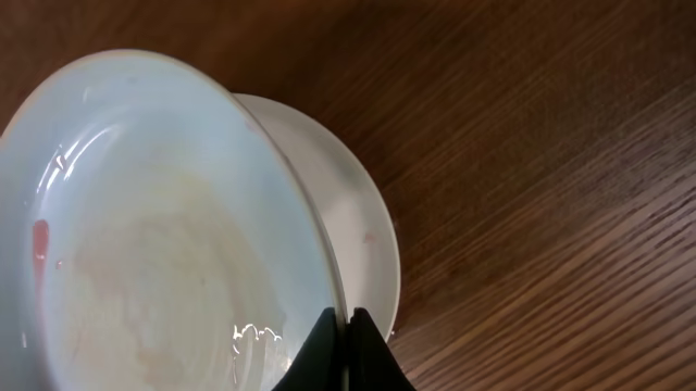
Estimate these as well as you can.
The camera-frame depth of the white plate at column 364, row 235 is 7 inches.
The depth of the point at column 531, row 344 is 7 inches.
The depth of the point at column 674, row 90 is 6 inches.
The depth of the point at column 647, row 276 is 7 inches.
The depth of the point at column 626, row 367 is 7 inches.
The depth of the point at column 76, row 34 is 8 inches.
